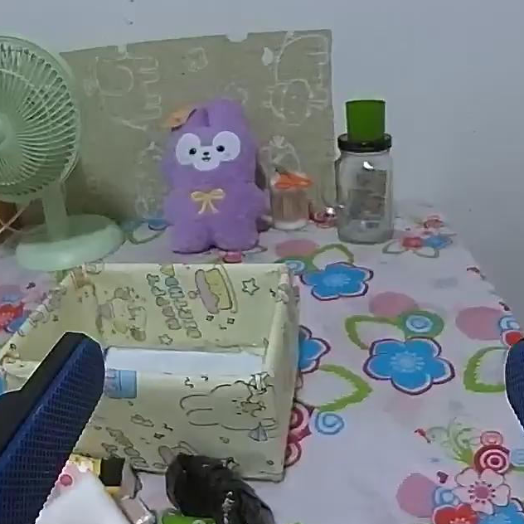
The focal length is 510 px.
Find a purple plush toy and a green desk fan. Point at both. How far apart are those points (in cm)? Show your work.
Purple plush toy: pixel (217, 201), depth ≈ 66.5 cm
Green desk fan: pixel (6, 112), depth ≈ 52.5 cm
Offset in the image plane ≈ 26.1 cm
Depth offset = 66.5 - 52.5 = 14.0 cm
Distance = √(offset in the image plane² + depth offset²) = √(26.1² + 14.0²) = 29.6 cm
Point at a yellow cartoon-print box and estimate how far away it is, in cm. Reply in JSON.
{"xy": [199, 344], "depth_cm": 43.6}
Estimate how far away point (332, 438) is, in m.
0.35
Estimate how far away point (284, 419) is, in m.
0.32
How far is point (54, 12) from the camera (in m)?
0.70
